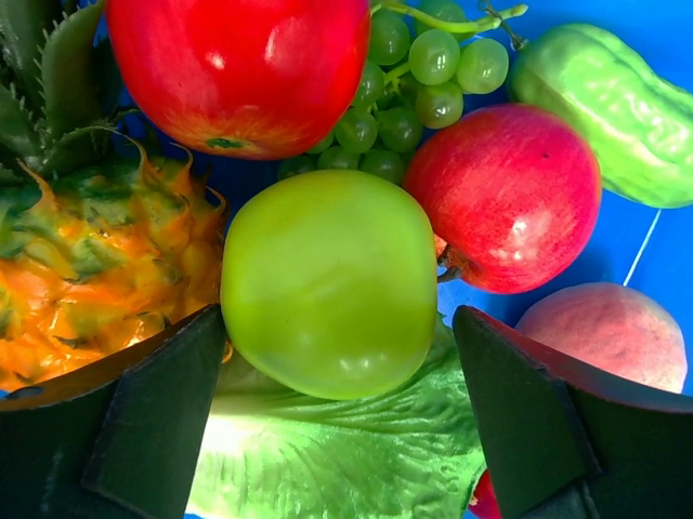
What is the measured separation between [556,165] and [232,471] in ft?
0.571

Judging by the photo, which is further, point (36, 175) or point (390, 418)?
point (390, 418)

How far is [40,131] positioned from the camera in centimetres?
12.0

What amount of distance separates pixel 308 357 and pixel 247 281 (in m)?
0.029

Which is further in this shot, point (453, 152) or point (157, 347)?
point (453, 152)

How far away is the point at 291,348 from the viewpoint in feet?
0.414

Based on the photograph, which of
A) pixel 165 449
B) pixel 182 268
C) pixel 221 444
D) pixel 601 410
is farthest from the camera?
pixel 221 444

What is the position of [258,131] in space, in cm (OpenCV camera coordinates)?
(-2.7, -3.9, 12.5)

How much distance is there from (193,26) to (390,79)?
0.094m

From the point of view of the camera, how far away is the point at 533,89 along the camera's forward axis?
17.7 centimetres

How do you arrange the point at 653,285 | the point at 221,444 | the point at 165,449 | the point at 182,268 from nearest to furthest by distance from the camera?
the point at 165,449 → the point at 182,268 → the point at 221,444 → the point at 653,285

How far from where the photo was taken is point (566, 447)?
0.078 m

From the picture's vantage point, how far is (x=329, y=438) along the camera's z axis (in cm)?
16.9

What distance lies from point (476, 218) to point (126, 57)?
12.3 centimetres

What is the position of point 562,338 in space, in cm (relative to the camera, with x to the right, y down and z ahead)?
(10.6, 3.7, 20.7)

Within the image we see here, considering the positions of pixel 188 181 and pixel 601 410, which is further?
pixel 188 181

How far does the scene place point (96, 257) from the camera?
0.121 meters

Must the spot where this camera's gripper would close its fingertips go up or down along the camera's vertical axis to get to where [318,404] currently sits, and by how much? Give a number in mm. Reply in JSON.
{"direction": "down", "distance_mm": 39}

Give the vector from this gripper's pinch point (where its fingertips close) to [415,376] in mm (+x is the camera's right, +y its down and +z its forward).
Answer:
(30, 29, 29)

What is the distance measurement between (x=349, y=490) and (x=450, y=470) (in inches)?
1.66

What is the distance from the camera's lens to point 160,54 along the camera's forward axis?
10.9 centimetres

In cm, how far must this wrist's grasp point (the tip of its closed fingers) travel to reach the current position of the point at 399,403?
5.2

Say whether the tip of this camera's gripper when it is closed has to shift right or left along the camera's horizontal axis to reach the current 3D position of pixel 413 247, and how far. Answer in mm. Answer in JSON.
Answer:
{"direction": "right", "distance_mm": 22}

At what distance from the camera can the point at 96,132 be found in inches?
4.94

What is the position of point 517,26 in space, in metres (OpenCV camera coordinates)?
(0.072, -0.102, 0.179)

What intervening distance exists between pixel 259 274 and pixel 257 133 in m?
0.042

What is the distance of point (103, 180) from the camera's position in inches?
5.01
